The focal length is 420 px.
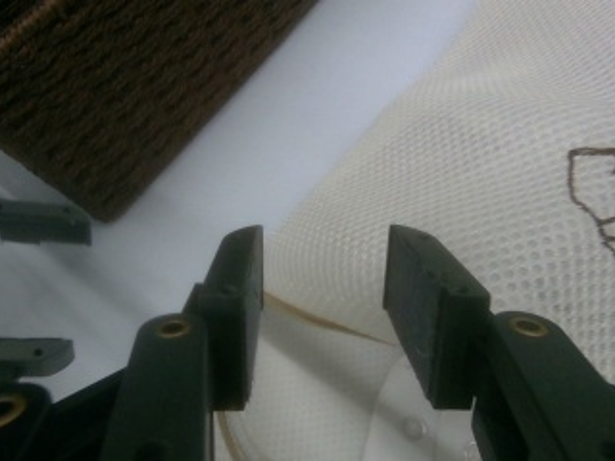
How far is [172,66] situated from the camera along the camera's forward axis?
0.246 meters

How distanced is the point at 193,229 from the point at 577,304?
7.90 inches

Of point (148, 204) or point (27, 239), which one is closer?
point (27, 239)

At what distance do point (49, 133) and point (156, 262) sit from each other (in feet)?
0.300

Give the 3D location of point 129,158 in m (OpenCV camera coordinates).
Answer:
(-0.108, -0.044, 0.249)

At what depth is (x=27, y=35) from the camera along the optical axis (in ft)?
0.587

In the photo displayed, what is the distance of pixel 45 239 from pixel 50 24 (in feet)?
0.329

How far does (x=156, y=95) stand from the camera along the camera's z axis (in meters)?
0.246

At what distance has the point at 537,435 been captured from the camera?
51 mm

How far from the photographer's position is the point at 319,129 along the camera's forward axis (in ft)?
0.910

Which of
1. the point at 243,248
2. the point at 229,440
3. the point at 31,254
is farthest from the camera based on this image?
the point at 31,254

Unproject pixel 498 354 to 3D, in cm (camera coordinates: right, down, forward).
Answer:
(2.9, 1.9, 6.5)

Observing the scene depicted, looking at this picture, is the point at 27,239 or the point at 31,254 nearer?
the point at 27,239

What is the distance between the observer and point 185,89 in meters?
0.261

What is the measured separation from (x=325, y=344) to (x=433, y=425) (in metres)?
0.059

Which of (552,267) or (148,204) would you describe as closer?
(552,267)

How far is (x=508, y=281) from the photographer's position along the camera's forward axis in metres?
0.139

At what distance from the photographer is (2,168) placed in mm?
297

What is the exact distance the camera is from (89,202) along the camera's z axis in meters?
0.242

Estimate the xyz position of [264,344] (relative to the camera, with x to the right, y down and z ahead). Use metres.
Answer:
(-0.022, 0.058, 0.211)

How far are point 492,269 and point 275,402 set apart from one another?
0.387ft

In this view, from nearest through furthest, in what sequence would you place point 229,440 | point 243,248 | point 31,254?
1. point 243,248
2. point 229,440
3. point 31,254

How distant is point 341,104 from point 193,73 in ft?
0.324
